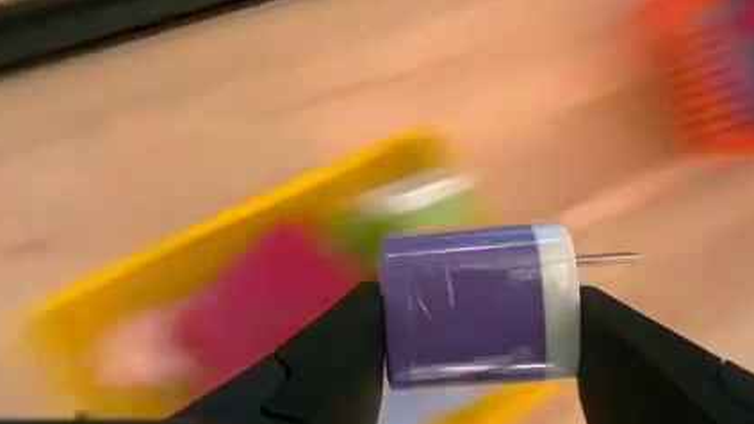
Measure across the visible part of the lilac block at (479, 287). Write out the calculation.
True size ≈ 2.6 cm
Endpoints: (475, 229), (486, 382)
Size in pixels = √((486 - 475)² + (382 - 229)²) = 153 px
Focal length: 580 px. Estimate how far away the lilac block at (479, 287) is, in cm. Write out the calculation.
Depth = focal length × true size / size in pixels = 580 × 2.6 / 153 = 9.9 cm
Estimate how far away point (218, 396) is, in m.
0.06
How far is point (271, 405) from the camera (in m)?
0.06
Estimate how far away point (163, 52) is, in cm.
24.8
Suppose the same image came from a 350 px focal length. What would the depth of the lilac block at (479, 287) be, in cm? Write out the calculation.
Depth = focal length × true size / size in pixels = 350 × 2.6 / 153 = 5.9 cm
